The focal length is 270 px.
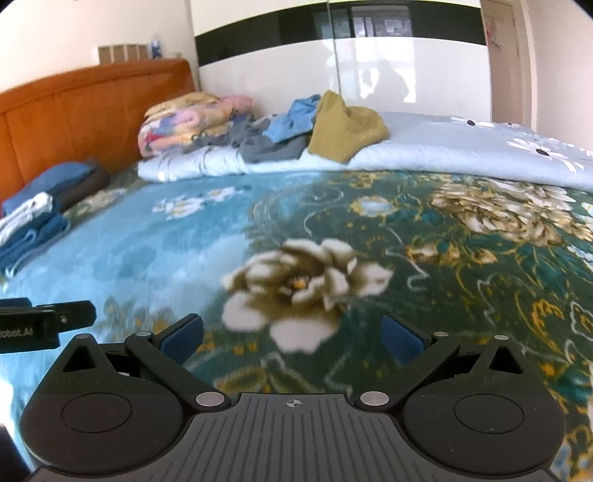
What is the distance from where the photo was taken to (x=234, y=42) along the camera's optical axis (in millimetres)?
1576

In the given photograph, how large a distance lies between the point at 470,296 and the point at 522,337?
0.063 metres

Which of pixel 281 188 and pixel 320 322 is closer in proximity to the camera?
pixel 320 322

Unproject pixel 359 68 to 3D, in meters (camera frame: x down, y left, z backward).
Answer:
(-1.206, -0.431, -1.468)

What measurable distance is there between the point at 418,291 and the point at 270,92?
6.346 ft

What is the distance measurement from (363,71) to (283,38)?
60.0 centimetres

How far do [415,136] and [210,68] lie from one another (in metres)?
1.876

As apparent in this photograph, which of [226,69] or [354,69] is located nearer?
[354,69]

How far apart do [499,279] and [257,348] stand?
22.9cm

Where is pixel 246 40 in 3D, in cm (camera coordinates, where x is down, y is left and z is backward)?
(-154.0, 33.8, -154.9)

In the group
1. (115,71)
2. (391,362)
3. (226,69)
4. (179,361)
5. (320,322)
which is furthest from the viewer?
(226,69)

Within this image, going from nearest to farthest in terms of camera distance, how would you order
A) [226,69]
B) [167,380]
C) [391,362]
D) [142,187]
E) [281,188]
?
[167,380]
[391,362]
[281,188]
[142,187]
[226,69]

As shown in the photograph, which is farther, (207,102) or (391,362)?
(207,102)

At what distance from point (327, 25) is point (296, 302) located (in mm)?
1913

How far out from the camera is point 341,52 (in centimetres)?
144.4

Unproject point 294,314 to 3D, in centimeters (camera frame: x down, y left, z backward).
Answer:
(5.0, -0.1, -22.7)

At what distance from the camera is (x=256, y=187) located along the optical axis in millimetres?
556

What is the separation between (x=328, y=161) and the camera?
55.7cm

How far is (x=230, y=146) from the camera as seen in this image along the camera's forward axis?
69.7 centimetres

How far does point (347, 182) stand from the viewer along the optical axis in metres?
0.506

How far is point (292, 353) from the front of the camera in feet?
0.630

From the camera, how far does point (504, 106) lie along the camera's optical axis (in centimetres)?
160.8

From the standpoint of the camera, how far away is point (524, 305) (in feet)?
0.581
